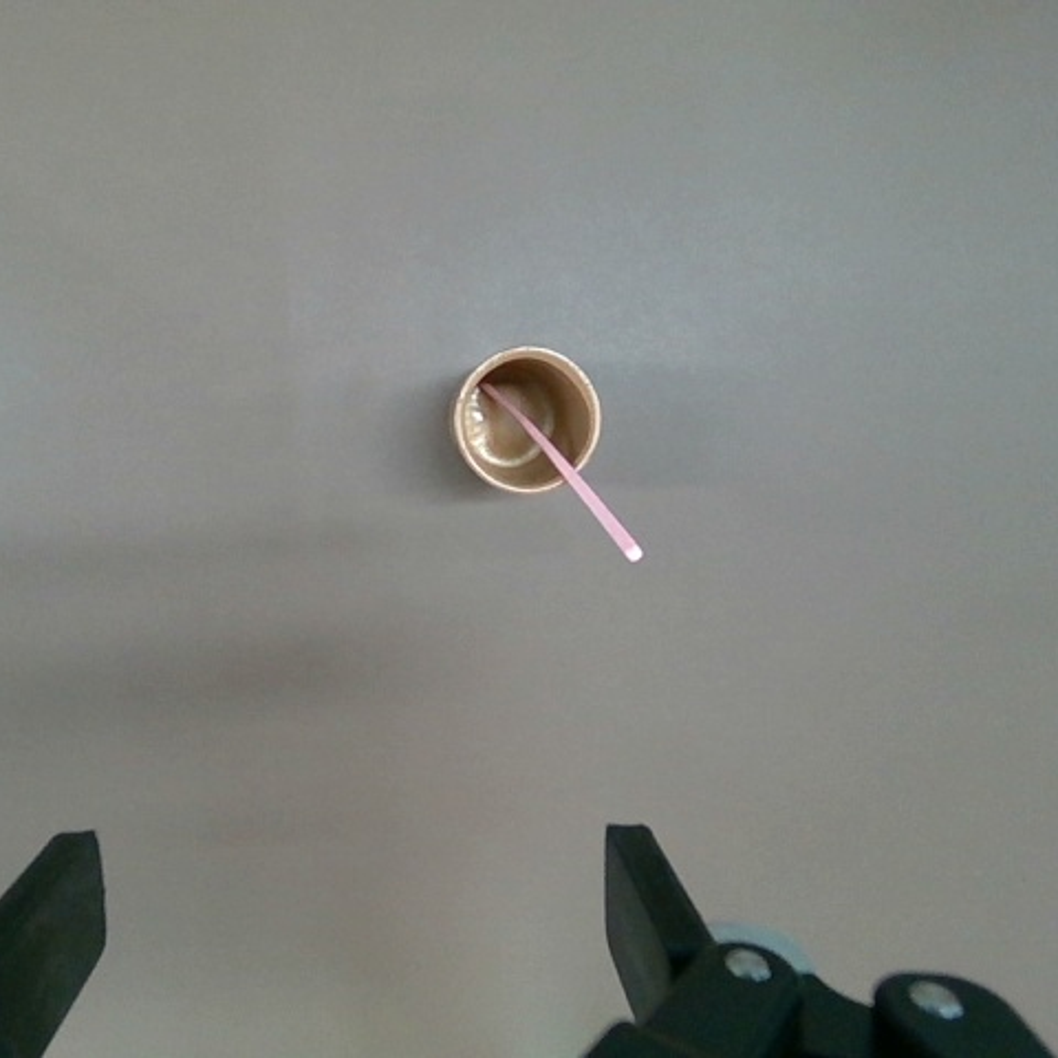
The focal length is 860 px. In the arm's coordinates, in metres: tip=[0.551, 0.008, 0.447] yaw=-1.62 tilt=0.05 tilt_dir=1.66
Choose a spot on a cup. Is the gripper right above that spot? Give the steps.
Cup: pixel (574, 428)
Spot straight below the gripper: (422, 538)
Gap right in the image ≈ 0.096 m
Gap up in the image ≈ 0.078 m
Image right, in the arm's axes = (cos(yaw), sin(yaw)) = (cos(-1.62), sin(-1.62)) = (-0.049, -0.999)
Image up, in the arm's axes = (-sin(yaw), cos(yaw)) = (0.999, -0.049)
Move = gap right × image right + gap up × image up = 0.096 × (-0.049, -0.999) + 0.078 × (0.999, -0.049) = (0.073, -0.100) m
New position = tip + move = (0.551, 0.008) + (0.073, -0.100) = (0.624, -0.092) m
Length of the move = √(0.073² + (-0.100)²) = 0.124 m
Lined up (within 0.02 m)? 0.124 ≥ 0.02, so no
